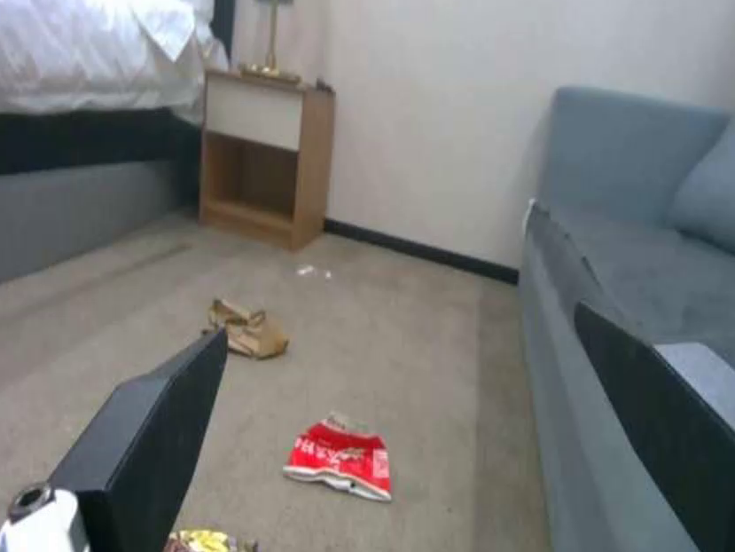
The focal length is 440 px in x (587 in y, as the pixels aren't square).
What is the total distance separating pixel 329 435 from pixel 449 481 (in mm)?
210

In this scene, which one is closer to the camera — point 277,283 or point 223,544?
point 223,544

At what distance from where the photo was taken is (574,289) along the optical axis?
67.1cm

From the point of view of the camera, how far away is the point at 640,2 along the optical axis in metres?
1.455

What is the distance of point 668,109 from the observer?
1352mm

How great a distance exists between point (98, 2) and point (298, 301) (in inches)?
31.30

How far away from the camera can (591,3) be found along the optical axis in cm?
149.3

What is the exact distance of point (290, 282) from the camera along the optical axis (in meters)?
1.342

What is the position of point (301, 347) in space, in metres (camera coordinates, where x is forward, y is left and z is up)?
(1.017, 0.152, -0.124)

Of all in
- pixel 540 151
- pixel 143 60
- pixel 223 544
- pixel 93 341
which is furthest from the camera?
pixel 540 151

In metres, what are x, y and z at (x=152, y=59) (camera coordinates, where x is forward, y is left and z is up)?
(1.303, 0.642, 0.487)

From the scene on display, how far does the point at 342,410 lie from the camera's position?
2.773 ft

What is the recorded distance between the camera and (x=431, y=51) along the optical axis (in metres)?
1.660

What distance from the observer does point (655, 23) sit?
4.777 feet

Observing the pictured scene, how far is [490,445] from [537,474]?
0.090 metres

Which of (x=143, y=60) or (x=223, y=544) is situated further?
(x=143, y=60)

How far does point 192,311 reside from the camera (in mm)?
1072

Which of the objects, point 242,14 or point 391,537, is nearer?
point 391,537

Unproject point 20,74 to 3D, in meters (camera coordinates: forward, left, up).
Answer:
(0.954, 0.762, 0.333)

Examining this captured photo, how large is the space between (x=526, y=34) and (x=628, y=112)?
0.410 m

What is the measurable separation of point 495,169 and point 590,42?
1.475ft

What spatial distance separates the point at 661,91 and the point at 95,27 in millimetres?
1752

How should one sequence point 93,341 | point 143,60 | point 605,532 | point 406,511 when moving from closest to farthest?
point 605,532
point 406,511
point 93,341
point 143,60
